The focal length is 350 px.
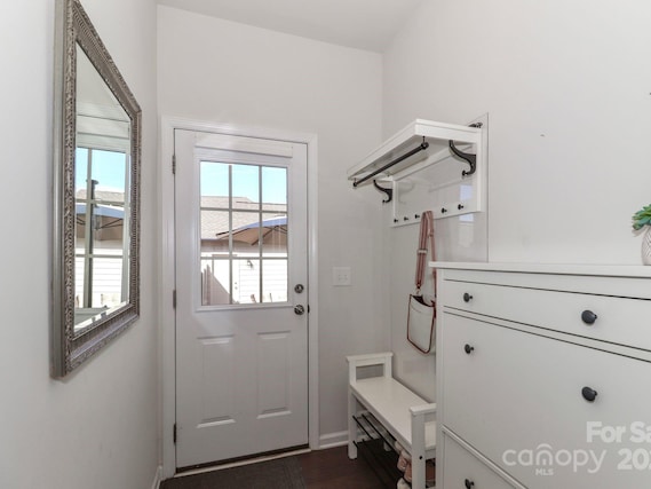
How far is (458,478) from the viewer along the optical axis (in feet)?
4.18

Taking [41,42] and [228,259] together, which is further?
[228,259]

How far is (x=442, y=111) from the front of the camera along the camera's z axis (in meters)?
1.83

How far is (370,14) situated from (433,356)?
2.04m

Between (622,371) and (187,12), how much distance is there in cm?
263

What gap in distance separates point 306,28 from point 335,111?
54cm

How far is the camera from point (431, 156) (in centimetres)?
183

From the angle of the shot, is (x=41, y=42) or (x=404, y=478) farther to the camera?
(x=404, y=478)

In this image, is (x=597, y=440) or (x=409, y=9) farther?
(x=409, y=9)

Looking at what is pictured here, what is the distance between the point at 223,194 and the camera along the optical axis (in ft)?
7.28

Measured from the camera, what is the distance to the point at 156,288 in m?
2.07

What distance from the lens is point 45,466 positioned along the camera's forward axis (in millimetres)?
789

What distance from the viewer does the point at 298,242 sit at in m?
2.33

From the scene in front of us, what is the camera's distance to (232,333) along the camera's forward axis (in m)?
2.21

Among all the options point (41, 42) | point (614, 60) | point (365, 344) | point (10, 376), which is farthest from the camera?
point (365, 344)

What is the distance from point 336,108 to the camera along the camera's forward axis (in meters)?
2.43

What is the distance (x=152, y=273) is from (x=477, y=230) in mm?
1733

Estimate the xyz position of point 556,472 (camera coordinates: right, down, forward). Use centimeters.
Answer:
(61, 60, 90)

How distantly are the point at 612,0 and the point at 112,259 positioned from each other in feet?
5.83

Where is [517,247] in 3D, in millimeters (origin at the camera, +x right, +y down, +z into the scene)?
(748, 13, 1327)

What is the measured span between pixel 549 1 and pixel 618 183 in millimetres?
715

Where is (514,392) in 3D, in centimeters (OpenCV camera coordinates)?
(57, 45, 104)

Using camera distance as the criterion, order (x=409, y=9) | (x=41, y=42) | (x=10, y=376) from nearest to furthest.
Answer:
(x=10, y=376) < (x=41, y=42) < (x=409, y=9)
